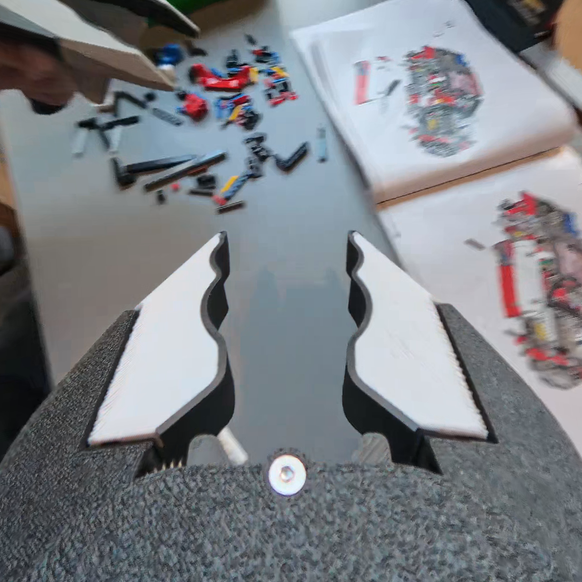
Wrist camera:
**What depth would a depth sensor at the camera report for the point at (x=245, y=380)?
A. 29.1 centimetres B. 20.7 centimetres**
A. 29.1 centimetres

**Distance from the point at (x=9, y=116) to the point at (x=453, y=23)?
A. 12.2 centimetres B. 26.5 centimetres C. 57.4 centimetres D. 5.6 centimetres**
C. 57.4 centimetres

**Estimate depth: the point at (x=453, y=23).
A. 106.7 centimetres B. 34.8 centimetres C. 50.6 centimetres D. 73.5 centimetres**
B. 34.8 centimetres

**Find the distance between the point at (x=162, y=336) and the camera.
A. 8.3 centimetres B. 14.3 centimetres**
A. 8.3 centimetres

